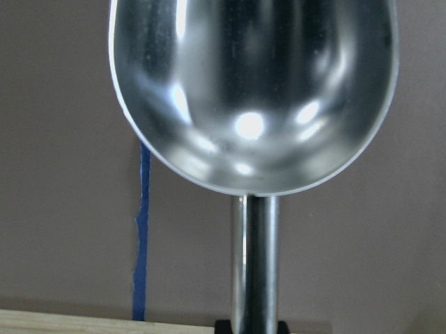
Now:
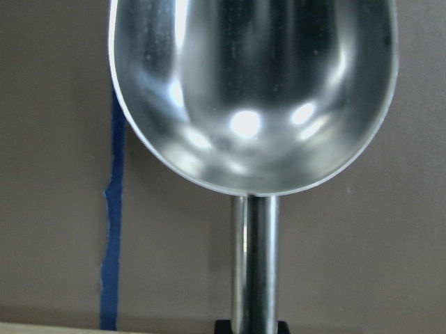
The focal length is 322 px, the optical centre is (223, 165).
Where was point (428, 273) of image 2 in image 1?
[377, 276]
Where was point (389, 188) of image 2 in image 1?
[342, 213]
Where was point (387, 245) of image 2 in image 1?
[344, 256]
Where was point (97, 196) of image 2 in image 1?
[131, 222]
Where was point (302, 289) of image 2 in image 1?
[281, 289]
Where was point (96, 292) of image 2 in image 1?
[129, 292]
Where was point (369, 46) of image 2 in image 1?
moved
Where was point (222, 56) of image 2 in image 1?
moved
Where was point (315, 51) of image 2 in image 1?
moved
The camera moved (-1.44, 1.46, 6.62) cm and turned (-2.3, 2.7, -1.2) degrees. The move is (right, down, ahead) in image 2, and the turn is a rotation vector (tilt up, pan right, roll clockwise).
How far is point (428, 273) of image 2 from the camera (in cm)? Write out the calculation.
In image 1: (377, 276)
Lens distortion: small
With the camera's turn undone = (377, 276) rotated by (2.3, -2.7, 1.2) degrees = (355, 263)
Shift in x = 355 - 428 = -73 px
Pixels from centre = 355 - 223 = 132 px
Depth = (focal length × move right - pixels from centre × move ahead) / shift = (322 × (-1.44) - 132 × 6.62) / (-73) = (-463.68 - 873.84) / (-73) = -1337.52 / (-73) = 18.3 cm
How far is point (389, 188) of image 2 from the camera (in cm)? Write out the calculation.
In image 1: (342, 213)
Lens distortion: small
With the camera's turn undone = (342, 213) rotated by (2.3, -2.7, 1.2) degrees = (324, 201)
Shift in x = 324 - 389 = -65 px
Pixels from centre = 324 - 223 = 101 px
Depth = (focal length × move right - pixels from centre × move ahead) / shift = (322 × (-1.44) - 101 × 6.62) / (-65) = (-463.68 - 668.62) / (-65) = -1132.3 / (-65) = 17.4 cm
